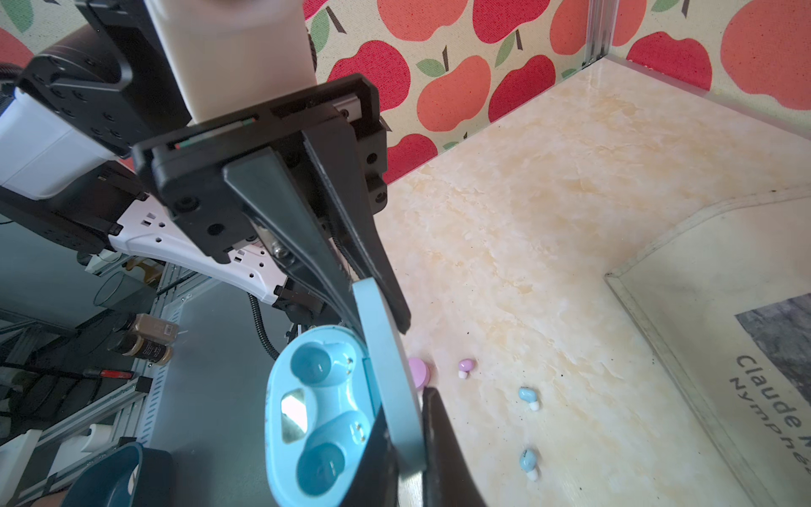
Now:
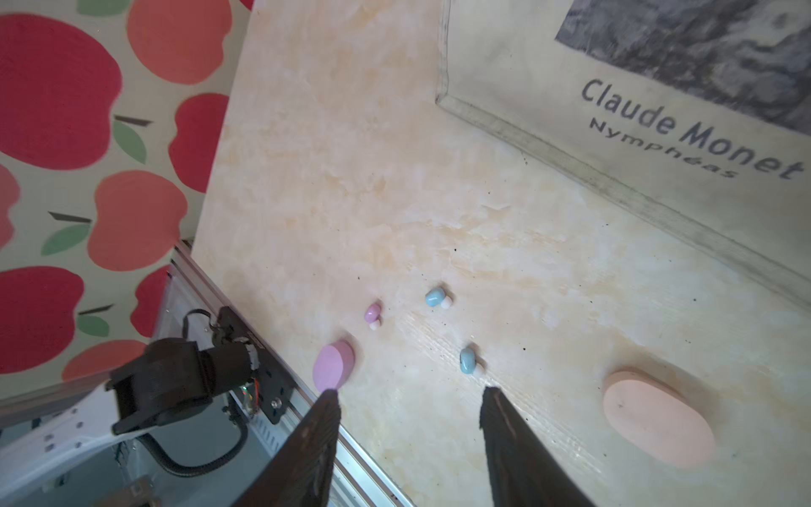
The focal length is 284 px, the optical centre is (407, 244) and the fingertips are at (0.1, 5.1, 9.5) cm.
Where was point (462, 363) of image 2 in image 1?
[523, 459]
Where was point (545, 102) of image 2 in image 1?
[702, 342]
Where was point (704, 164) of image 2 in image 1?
out of view
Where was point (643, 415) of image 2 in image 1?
out of view
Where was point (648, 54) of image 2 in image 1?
[798, 372]
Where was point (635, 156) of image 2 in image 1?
[753, 423]
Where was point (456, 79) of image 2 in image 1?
[634, 277]
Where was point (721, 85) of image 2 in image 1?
out of view
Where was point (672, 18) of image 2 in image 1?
out of view
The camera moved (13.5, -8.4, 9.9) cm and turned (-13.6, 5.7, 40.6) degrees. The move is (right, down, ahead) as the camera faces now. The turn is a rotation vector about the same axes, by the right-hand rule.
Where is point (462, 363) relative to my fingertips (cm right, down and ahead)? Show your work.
Match in image 1: (523, 459)
Lens distortion: small, but non-square pixels can throw off triangulation
Estimated depth ≈ 26.6 cm
Right of the camera ≈ 5.1 cm
Down from the camera ≈ 10.4 cm
Offset = (right, down, depth) - fingertips = (5.1, 10.4, 26.6) - (0.1, 5.1, 9.5) = (5.0, 5.3, 17.1) cm
Between the fingers? no
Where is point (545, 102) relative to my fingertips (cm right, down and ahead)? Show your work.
Match in image 1: (702, 342)
Lens distortion: small
Without the rotation = (702, 342) rotated by (13.6, -5.7, -40.6) degrees = (629, 82)
Disparity in x = 629 - 545 = 84 px
Pixels from centre = 629 - 407 = 222 px
Depth = (focal length · move right - pixels from centre · move ahead) / disparity = (284 · 13.5 - 222 · 9.9) / 84 = (3834 - 2197.8) / 84 = 1636.2 / 84 = 19.5 cm
Right of the camera ≈ 9.4 cm
Down from the camera ≈ -9.0 cm
Offset = (right, down, depth) - fingertips = (9.4, -9.0, 19.5) - (0.1, 5.1, 9.5) = (9.3, -14.1, 10.0) cm
Between the fingers? no
